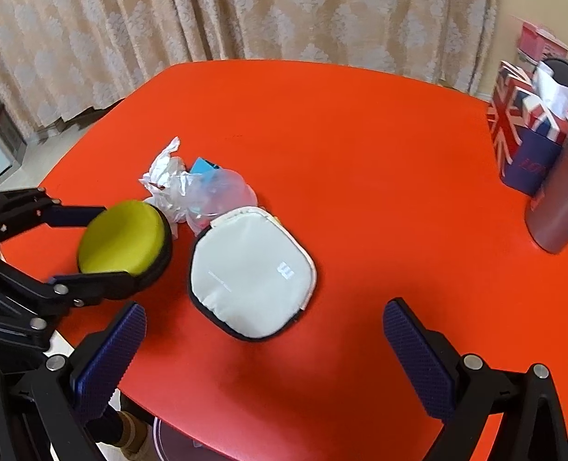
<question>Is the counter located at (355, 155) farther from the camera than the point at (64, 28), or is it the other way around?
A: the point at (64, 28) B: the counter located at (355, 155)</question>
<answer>A</answer>
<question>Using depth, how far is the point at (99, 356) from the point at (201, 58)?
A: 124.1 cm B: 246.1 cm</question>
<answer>A</answer>
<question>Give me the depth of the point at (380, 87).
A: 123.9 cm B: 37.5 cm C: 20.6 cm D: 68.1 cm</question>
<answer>B</answer>
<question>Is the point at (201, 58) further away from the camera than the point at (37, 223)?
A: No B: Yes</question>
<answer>B</answer>
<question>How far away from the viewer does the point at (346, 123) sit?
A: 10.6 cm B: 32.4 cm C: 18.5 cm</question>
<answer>B</answer>
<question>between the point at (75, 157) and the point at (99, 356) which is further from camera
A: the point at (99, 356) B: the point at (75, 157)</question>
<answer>B</answer>
